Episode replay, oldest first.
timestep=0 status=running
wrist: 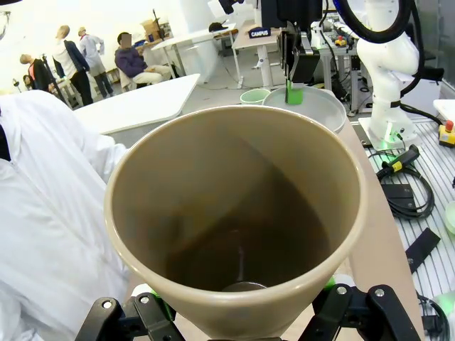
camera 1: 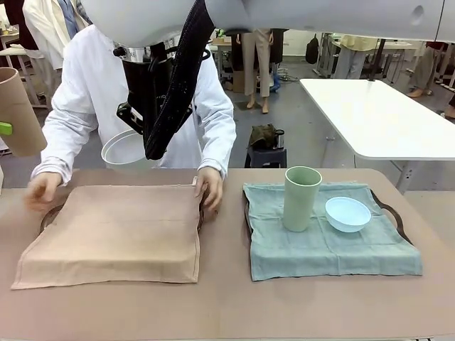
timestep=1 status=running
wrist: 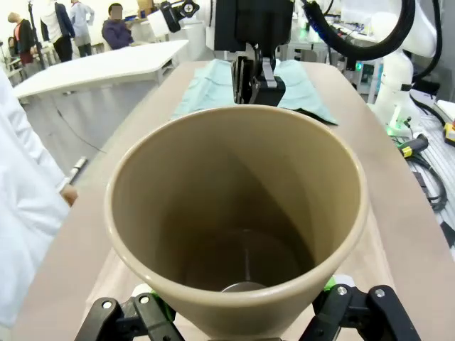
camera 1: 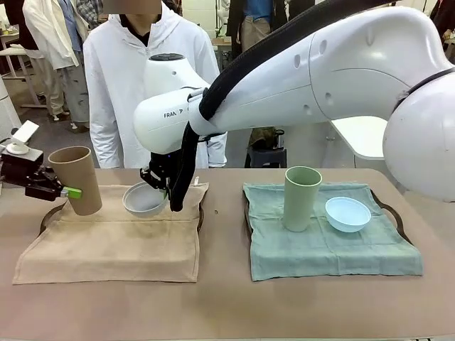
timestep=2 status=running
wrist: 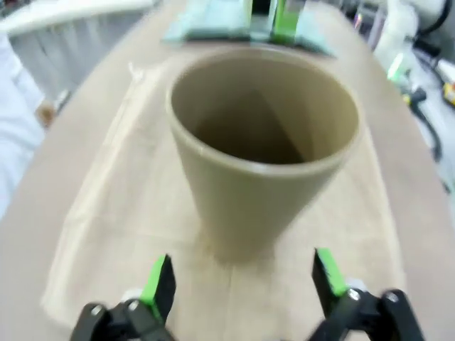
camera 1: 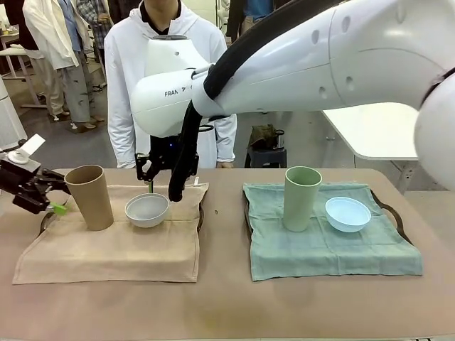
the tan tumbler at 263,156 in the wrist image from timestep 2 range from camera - 0.2 meters
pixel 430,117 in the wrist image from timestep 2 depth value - 0.6 meters
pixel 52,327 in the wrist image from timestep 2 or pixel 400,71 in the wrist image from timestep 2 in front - pixel 52,327 in the wrist image from timestep 2
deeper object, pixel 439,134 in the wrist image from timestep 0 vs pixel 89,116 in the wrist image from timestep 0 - pixel 89,116 in the wrist image from timestep 0
